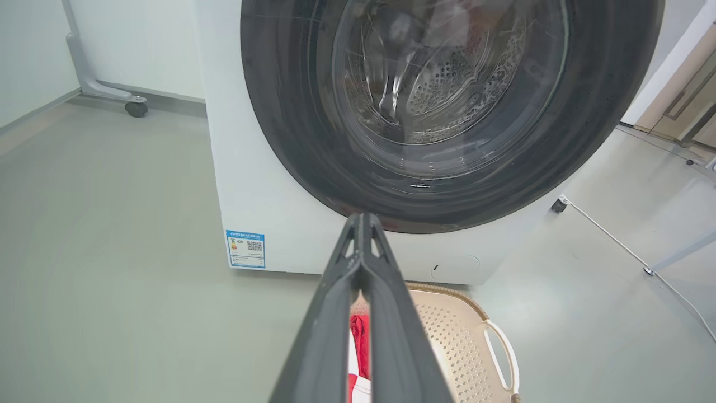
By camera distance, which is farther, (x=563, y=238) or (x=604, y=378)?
(x=563, y=238)

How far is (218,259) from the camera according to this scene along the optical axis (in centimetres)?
56.1

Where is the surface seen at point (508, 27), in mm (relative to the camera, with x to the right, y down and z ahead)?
(190, -240, 339)

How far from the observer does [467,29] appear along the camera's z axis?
1.134 feet

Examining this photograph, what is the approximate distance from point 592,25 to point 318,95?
0.340 m

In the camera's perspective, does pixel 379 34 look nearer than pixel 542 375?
Yes

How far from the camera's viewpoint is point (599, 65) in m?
0.329

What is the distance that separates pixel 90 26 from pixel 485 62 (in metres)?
1.069

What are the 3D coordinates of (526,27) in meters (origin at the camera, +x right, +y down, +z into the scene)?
(0.212, -0.238, 0.336)

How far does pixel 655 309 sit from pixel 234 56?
1378mm

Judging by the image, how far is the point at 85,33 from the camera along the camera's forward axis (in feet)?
2.425

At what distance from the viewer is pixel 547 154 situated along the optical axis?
40.2 centimetres

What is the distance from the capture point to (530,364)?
61.0 centimetres

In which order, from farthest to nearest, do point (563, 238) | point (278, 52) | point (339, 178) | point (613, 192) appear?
point (613, 192), point (563, 238), point (339, 178), point (278, 52)

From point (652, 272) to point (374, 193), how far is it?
127.3 cm

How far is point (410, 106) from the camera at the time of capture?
410 mm

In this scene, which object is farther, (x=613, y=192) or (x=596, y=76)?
(x=613, y=192)

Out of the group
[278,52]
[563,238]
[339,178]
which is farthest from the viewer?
[563,238]

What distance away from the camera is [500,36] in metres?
0.348

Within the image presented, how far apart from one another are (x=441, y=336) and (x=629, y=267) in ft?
3.334

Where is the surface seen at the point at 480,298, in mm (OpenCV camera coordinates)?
(316, 218, 706)

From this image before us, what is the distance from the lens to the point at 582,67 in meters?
0.337

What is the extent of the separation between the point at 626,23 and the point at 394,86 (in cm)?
27.8
